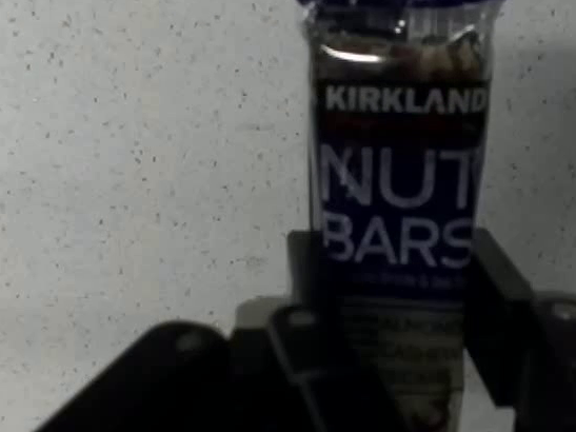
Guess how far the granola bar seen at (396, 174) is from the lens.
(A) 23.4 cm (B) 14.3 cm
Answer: (B)
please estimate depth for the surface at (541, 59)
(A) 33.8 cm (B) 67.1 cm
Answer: (A)
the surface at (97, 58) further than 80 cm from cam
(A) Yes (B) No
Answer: (B)
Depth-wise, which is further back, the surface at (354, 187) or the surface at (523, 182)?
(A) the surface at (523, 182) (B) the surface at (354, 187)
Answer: (A)
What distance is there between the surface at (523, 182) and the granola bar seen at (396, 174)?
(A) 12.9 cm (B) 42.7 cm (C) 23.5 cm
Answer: (C)
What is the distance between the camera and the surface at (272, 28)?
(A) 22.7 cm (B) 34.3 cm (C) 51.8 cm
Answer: (B)
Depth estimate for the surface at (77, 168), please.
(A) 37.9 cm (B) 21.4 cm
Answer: (A)
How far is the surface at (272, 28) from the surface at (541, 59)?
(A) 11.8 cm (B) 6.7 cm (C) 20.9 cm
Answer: (A)
